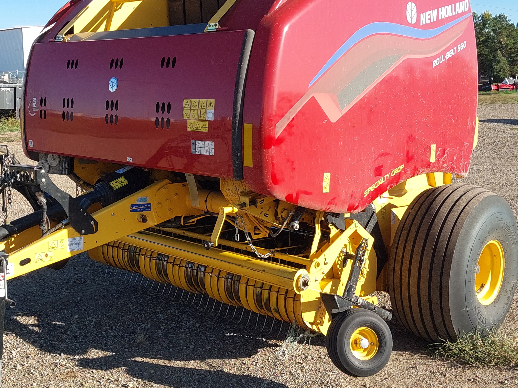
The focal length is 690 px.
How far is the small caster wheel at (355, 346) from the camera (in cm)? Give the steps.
Endpoints: (359, 307), (359, 376)
Actual size ≈ 37.9 cm
Size in the image = 376 - 307 = 69 px
Distance from the camera = focal length × actual size / size in the image = 690 × 37.9 / 69 = 379.0 cm
